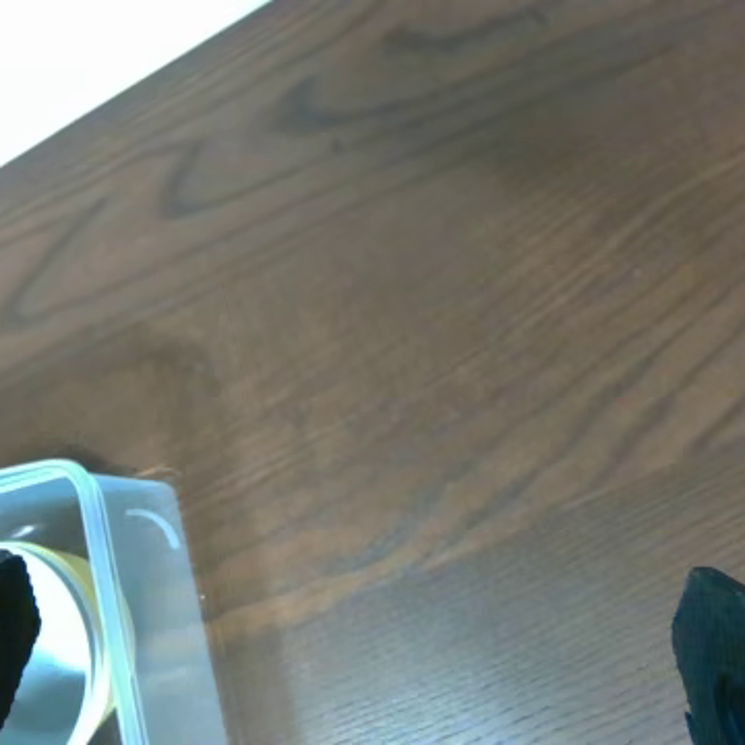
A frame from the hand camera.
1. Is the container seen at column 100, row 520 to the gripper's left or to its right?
left
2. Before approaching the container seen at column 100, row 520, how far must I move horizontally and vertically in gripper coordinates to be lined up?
0.107 metres to the left, then 0.107 metres down
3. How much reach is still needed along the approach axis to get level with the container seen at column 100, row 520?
about 0.163 metres
